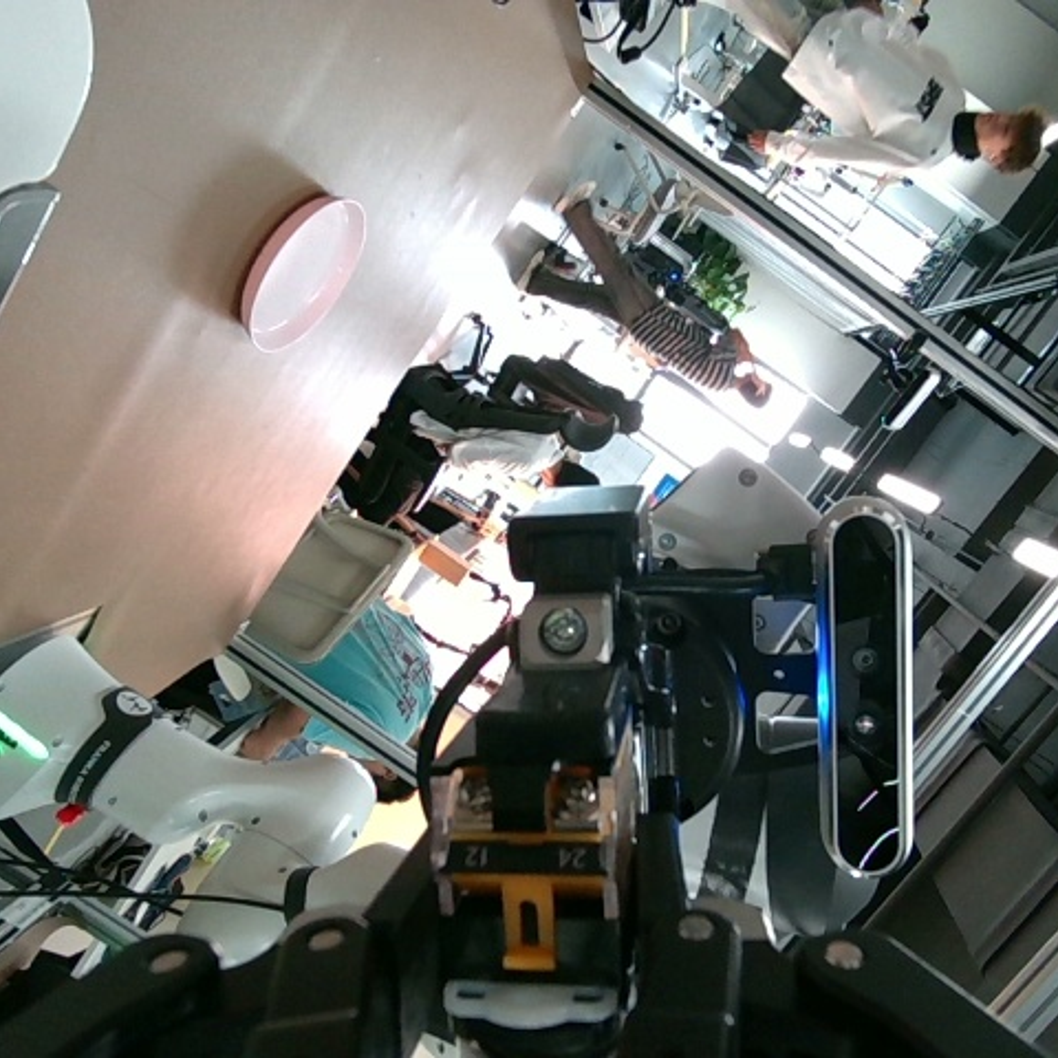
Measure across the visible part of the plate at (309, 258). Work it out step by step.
Actual size ≈ 17.1 cm
Opposite edges: (257, 344), (344, 199)
Size in the image = sqrt((344 - 257)^2 + (344 - 199)^2) = 169 px
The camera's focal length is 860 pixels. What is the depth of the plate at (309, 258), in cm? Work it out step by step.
Depth = focal length * actual size / size in the image = 860 * 17.1 / 169 = 87.0 cm
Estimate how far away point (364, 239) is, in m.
0.942
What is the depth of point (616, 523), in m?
0.169
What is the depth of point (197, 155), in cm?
63.8
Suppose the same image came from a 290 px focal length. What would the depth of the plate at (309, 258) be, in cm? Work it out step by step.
Depth = focal length * actual size / size in the image = 290 * 17.1 / 169 = 29.3 cm
